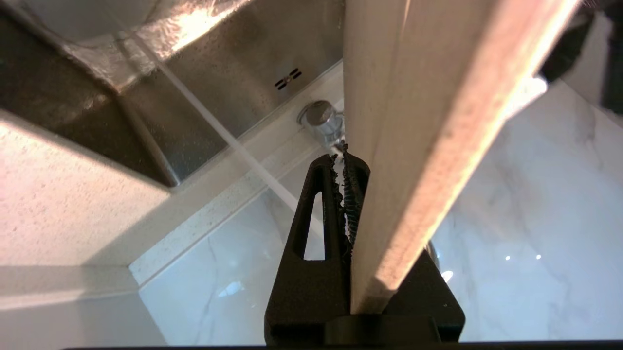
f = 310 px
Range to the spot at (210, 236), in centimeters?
It's roughly 55.2 centimeters from the lens.
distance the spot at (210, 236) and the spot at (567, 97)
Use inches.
Around 26.5 inches.
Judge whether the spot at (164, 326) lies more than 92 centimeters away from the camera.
Nope.
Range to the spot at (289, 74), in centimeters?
I'd say 51.6 centimeters.
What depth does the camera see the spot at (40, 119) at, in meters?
Depth: 0.278 meters.
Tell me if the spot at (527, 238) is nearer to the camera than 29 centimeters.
Nope.
